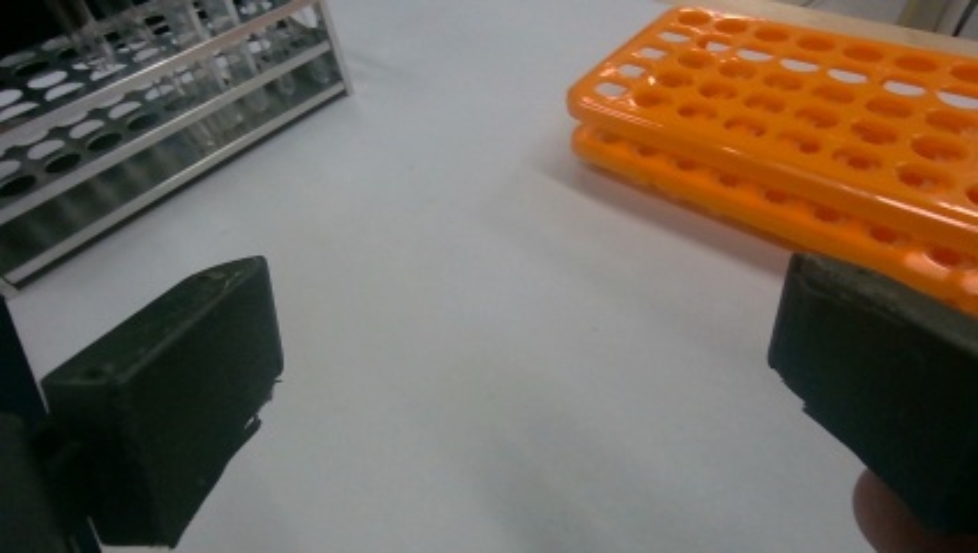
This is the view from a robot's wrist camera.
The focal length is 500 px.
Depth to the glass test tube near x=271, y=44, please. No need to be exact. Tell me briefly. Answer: Roughly 322 mm from the viewpoint.
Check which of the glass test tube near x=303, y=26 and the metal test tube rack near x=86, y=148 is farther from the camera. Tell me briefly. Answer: The glass test tube lies farther out.
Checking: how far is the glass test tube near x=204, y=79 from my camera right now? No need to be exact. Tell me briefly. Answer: Depth: 301 mm.
